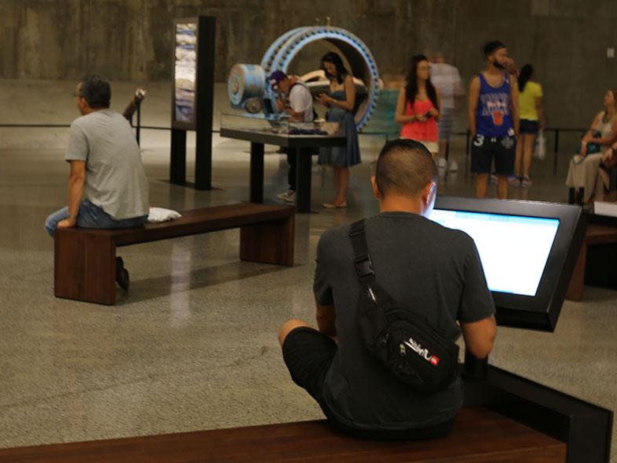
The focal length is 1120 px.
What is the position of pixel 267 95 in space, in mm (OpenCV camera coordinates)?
(-562, -1861, 15360)

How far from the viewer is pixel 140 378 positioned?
5.13 meters

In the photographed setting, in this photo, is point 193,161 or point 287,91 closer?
point 287,91

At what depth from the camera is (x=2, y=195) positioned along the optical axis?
37.7 feet

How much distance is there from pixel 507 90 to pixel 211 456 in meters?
6.83

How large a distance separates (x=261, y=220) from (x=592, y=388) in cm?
322

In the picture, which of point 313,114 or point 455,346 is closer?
point 455,346

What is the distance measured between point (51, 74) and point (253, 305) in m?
16.1

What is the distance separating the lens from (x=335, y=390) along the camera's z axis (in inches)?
124

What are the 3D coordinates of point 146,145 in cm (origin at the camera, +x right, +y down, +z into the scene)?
(-275, -146, 1899)

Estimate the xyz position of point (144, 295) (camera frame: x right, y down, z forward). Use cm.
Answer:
(-101, 39, 689)

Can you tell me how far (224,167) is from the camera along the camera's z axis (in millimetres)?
15695

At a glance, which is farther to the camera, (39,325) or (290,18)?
(290,18)

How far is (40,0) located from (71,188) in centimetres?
1591

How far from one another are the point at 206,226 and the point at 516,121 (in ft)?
10.6

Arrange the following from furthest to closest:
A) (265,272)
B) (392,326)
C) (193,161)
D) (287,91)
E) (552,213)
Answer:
(193,161) → (287,91) → (265,272) → (552,213) → (392,326)

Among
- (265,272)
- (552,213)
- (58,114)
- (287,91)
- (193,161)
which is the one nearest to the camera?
(552,213)

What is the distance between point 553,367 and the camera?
550cm

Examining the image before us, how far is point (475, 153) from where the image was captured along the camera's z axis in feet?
31.0

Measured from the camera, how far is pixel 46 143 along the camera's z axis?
62.5 feet

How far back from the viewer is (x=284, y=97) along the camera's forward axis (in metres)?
11.9

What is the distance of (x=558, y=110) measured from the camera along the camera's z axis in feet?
70.6

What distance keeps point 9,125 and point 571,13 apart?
10.7 meters
